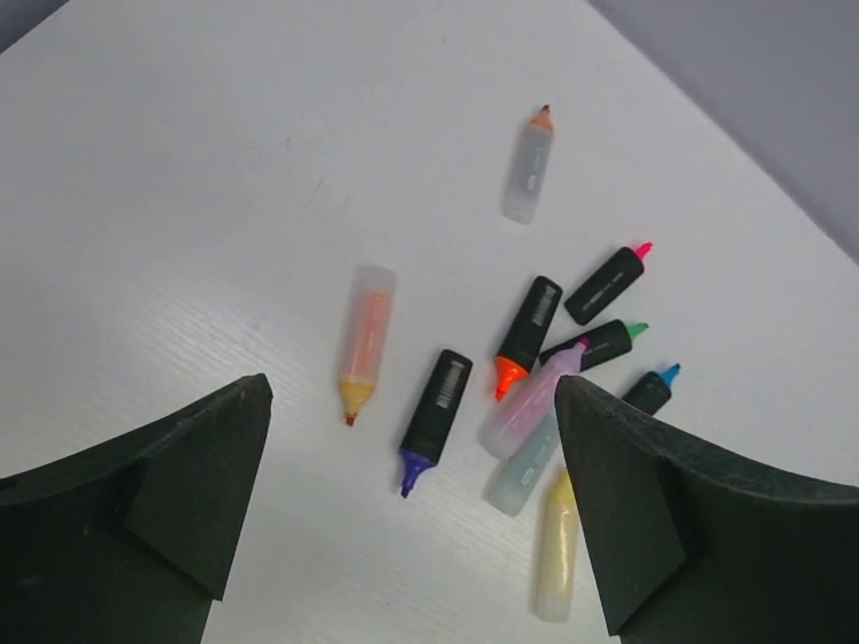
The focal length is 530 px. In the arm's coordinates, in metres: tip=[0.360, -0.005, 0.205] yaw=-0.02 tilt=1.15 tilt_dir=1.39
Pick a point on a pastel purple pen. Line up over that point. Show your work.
Pastel purple pen: pixel (517, 419)
Where the gripper would land: (317, 421)
Gap right in the image: about 0.131 m
Gap up in the image: about 0.004 m
Image right, in the arm's axes = (cos(yaw), sin(yaw)) = (cos(-0.02), sin(-0.02)) = (1.000, -0.020)
Image up, in the arm's axes = (-sin(yaw), cos(yaw)) = (0.020, 1.000)
Move = gap right * image right + gap up * image up = 0.131 * (1.000, -0.020) + 0.004 * (0.020, 1.000) = (0.131, 0.001) m
New position = tip + move = (0.360, -0.005) + (0.131, 0.001) = (0.491, -0.004) m
Length of the move = sqrt(0.131^2 + 0.001^2) = 0.131 m
Already lined up (within 0.02 m)? 0.131 >= 0.02, so no
